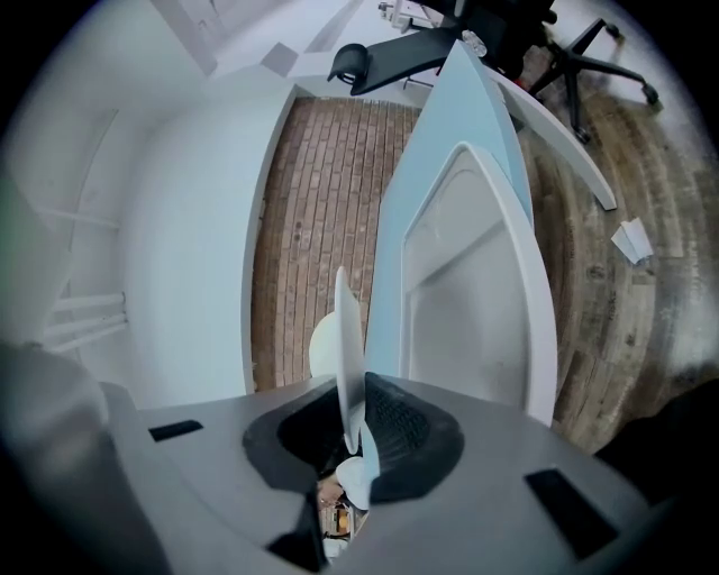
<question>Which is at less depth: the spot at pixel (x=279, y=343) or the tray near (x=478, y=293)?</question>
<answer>The tray near (x=478, y=293) is nearer the lens.</answer>
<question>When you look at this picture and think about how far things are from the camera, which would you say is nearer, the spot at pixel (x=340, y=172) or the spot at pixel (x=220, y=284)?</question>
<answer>The spot at pixel (x=220, y=284), by the look of it.</answer>
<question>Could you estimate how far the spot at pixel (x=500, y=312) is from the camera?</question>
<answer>9.4 cm or so.</answer>
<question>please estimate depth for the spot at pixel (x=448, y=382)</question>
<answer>Roughly 14.4 cm from the viewpoint.</answer>
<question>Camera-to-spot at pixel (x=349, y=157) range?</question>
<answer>Roughly 86.8 cm from the viewpoint.</answer>
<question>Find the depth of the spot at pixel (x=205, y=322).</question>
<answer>Looks like 76.6 cm.</answer>
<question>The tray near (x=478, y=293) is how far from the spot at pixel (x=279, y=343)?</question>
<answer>That's roughly 104.1 cm.</answer>
